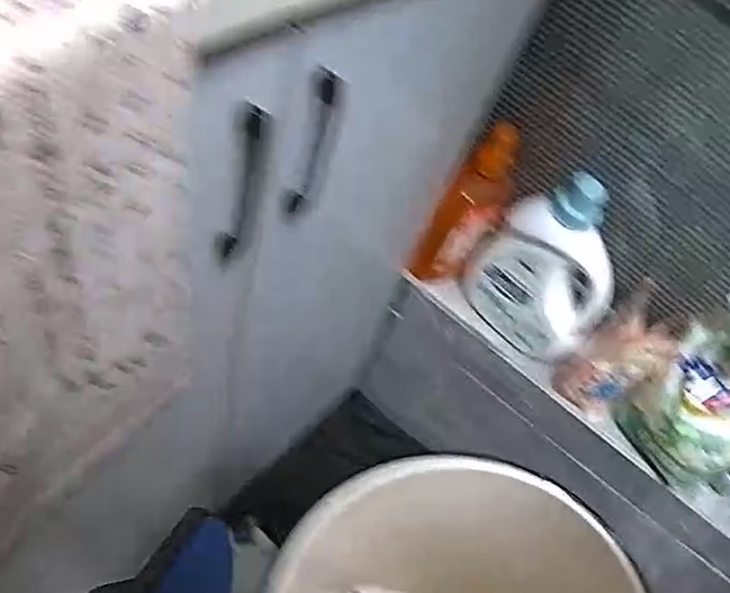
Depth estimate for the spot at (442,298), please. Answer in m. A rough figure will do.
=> about 0.92 meters
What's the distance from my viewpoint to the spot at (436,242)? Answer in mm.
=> about 866 millimeters
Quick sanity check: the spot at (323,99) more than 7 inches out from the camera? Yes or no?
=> yes
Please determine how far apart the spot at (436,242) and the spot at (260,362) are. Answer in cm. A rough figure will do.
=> about 30 centimeters
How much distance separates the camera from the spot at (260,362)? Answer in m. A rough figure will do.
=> about 0.67 meters
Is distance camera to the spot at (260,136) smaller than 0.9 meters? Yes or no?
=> yes
